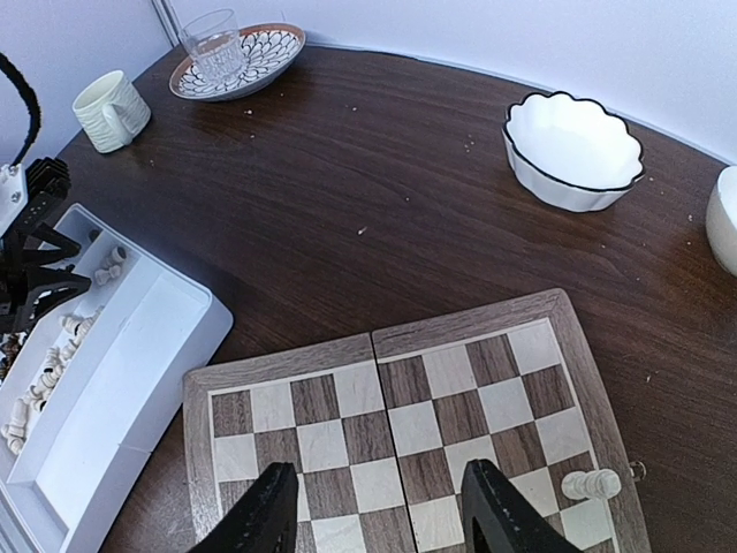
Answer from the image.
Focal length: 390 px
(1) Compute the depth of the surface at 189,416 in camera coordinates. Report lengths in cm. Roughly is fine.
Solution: The surface at 189,416 sits about 24 centimeters away.
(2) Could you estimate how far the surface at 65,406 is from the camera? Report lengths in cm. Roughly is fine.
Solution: Estimated at 26 centimeters.
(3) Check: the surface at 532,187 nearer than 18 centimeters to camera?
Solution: no
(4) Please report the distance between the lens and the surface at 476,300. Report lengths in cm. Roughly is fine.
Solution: Roughly 29 centimeters.
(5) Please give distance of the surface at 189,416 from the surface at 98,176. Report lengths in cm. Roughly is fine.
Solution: Somewhere around 40 centimeters.
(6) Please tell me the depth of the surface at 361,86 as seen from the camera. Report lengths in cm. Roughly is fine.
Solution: Approximately 45 centimeters.
